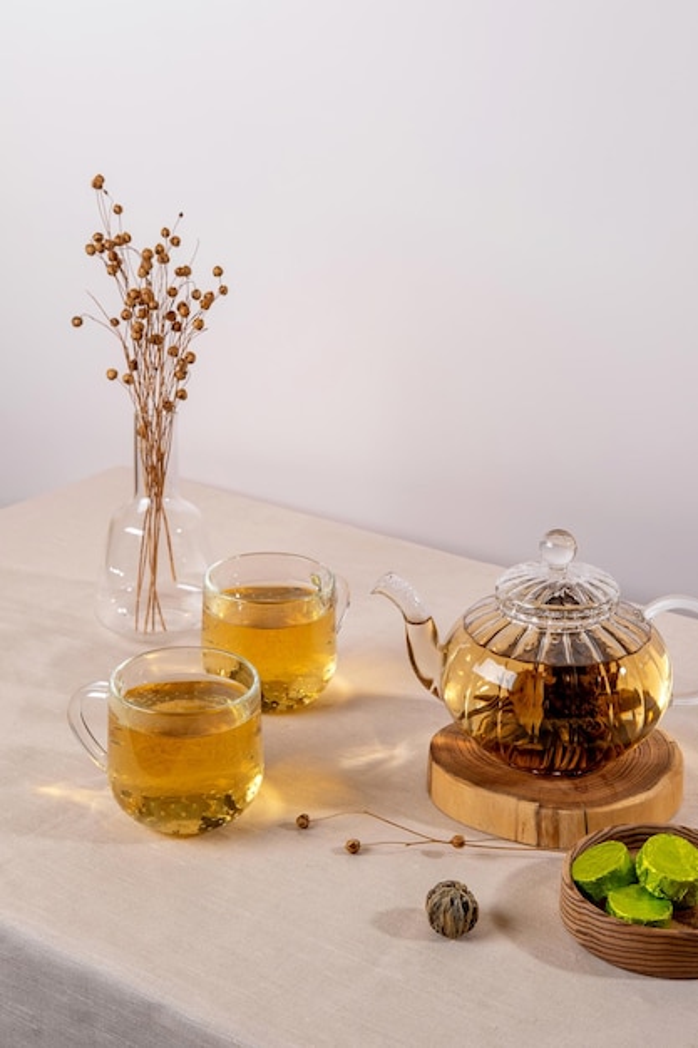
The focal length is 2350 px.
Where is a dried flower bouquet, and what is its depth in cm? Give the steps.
Pixel: (149, 369)
Edge pixels: (99, 174), (163, 626)
Size in pixels = sqrt((163 - 99)^2 + (626 - 174)^2) = 457 px
Real size ≈ 30.2 cm
Distance = focal length * real size / size in pixels = 2350 * 30.2 / 457 = 155.3 cm
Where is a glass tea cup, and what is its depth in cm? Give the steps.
Pixel: (178, 737)
Edge pixels: (133, 657), (226, 822)
Size in pixels = sqrt((226 - 133)^2 + (822 - 657)^2) = 189 px
Real size ≈ 10.5 cm
Distance = focal length * real size / size in pixels = 2350 * 10.5 / 189 = 130.6 cm
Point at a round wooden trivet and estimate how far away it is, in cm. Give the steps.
Pixel: (553, 797)
Edge pixels: (429, 791), (680, 794)
Size in pixels = sqrt((680 - 429)^2 + (794 - 791)^2) = 251 px
Real size ≈ 14.1 cm
Distance = focal length * real size / size in pixels = 2350 * 14.1 / 251 = 132.0 cm
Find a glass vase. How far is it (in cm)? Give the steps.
Pixel: (154, 544)
Edge pixels: (149, 637), (163, 414)
Size in pixels = sqrt((163 - 149)^2 + (637 - 414)^2) = 223 px
Real size ≈ 14.9 cm
Distance = focal length * real size / size in pixels = 2350 * 14.9 / 223 = 157.0 cm
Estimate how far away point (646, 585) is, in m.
1.830
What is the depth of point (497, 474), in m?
1.859
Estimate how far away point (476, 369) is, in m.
1.831
